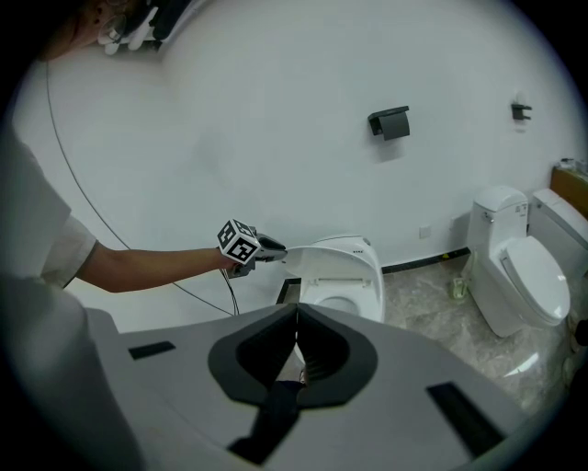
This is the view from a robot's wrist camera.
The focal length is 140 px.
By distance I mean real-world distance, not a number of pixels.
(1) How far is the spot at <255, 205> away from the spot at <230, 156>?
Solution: 14.7 inches
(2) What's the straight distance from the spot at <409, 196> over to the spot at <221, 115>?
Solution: 48.0 inches
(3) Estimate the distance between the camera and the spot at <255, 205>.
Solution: 37.7 inches
